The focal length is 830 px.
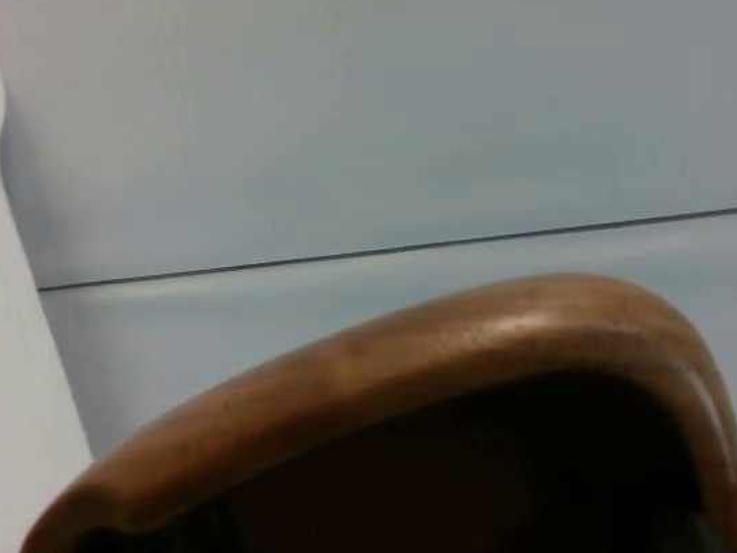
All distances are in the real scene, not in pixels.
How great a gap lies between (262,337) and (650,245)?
255mm

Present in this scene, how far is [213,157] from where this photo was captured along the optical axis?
0.525 meters

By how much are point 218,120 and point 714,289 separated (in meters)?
0.317

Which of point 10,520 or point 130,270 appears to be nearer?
point 10,520

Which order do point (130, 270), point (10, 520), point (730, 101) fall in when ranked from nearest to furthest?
point (730, 101)
point (10, 520)
point (130, 270)

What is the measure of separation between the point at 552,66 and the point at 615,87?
0.037 m

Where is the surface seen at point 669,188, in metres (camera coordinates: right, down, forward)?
(0.175, -0.051, 0.485)

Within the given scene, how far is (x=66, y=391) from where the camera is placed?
0.574 metres

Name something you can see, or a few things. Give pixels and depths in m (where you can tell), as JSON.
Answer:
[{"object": "grey partition wall", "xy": [384, 96], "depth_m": 0.490}, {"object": "brown wooden cup", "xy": [398, 369]}]

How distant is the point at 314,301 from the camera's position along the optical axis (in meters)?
0.542

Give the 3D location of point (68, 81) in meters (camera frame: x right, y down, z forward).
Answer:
(-0.187, -0.122, 0.533)

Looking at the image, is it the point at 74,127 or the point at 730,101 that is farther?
the point at 74,127

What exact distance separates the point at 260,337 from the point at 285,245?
0.225 feet

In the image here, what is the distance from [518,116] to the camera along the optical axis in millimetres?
485

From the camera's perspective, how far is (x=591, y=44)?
46.6cm

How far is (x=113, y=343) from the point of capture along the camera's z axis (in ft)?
1.941

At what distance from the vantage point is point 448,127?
0.492m

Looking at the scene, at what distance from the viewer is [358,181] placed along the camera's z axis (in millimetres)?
510
